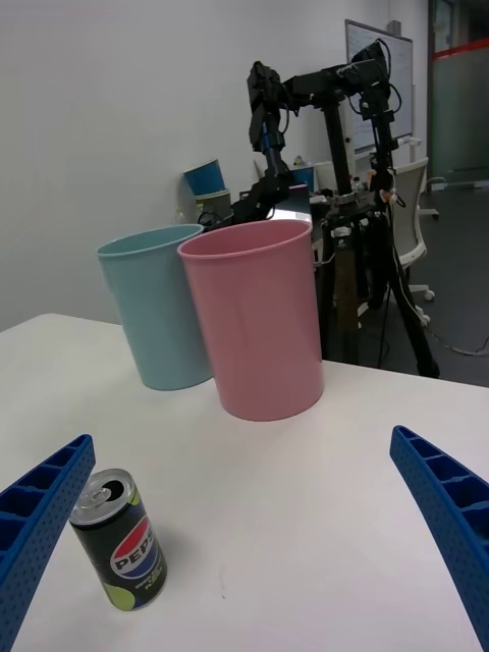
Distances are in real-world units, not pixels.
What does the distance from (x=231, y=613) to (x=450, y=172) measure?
7020 mm

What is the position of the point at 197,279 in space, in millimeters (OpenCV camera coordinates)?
(-49, -56, 454)

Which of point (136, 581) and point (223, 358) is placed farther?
point (223, 358)

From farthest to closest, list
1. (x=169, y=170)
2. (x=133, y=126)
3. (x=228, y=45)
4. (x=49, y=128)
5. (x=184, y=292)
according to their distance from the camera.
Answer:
(x=228, y=45), (x=169, y=170), (x=133, y=126), (x=49, y=128), (x=184, y=292)

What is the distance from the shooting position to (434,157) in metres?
6.09

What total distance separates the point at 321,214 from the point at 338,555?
201.5 centimetres

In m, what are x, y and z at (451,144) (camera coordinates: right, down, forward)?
(3.138, -2.749, 5.876)

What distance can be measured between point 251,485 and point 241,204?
0.56m

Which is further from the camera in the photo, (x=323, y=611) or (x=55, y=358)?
(x=55, y=358)

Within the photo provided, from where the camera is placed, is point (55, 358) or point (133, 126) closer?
point (55, 358)

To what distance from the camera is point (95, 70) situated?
167.3 cm

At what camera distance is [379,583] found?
305 millimetres

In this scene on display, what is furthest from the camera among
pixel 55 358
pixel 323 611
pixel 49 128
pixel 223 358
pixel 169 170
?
pixel 169 170

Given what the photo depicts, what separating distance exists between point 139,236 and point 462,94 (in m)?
6.76

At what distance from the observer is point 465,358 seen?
82.44 inches

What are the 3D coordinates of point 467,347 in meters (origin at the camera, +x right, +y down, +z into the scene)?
(1.245, 0.103, 2.184)

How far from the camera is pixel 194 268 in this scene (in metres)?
0.45

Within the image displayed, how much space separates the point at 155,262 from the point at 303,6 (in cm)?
330.8

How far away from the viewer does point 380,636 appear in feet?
0.90

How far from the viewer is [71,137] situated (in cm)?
163.0

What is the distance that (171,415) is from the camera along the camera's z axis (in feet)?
1.84

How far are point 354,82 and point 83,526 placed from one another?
2.934 feet

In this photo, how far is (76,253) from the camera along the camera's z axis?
5.613ft
